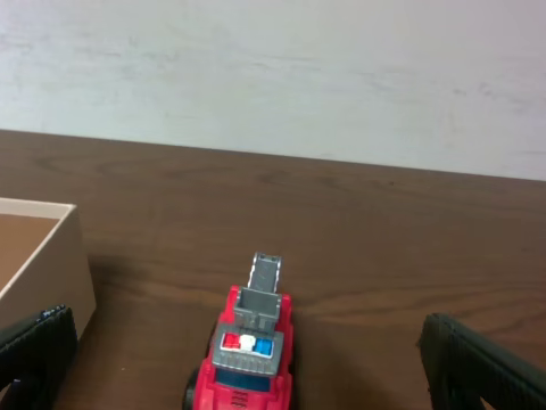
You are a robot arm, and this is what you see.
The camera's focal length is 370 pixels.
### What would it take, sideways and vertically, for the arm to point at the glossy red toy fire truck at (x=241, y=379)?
Left 0.2 cm / down 10.8 cm.

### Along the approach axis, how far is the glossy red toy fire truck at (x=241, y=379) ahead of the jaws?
7.8 cm.

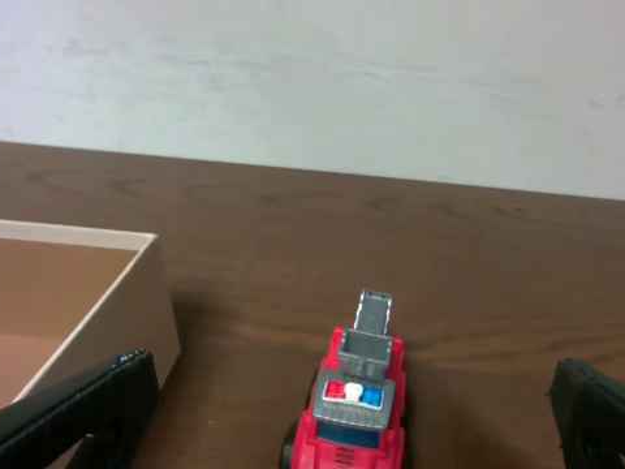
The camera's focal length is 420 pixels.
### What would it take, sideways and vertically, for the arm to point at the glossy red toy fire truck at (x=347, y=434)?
Left 0.2 cm / down 10.8 cm.

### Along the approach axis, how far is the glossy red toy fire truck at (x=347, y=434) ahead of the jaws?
7.8 cm.

